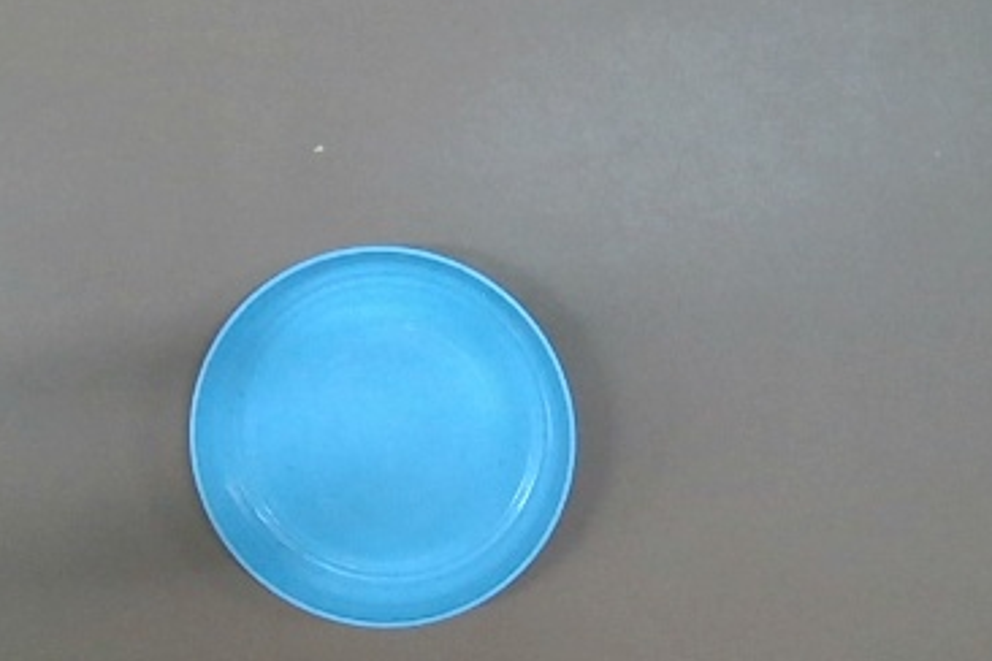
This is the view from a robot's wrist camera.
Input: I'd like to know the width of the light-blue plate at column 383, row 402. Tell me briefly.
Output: Width-wise, the light-blue plate at column 383, row 402 comes in at 0.197 meters.
